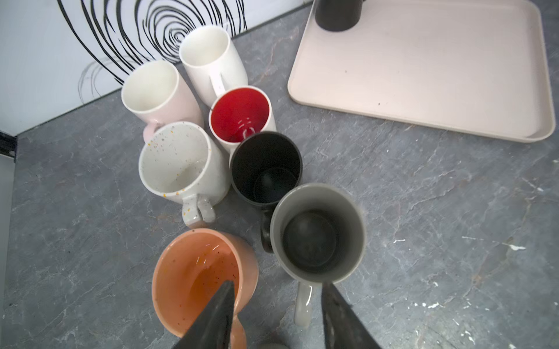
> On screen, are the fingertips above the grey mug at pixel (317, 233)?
no
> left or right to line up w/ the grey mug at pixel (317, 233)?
right
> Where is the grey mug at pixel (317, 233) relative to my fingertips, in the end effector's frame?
right by 5.8 cm, down by 9.8 cm, forward by 14.8 cm
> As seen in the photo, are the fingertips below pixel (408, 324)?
no
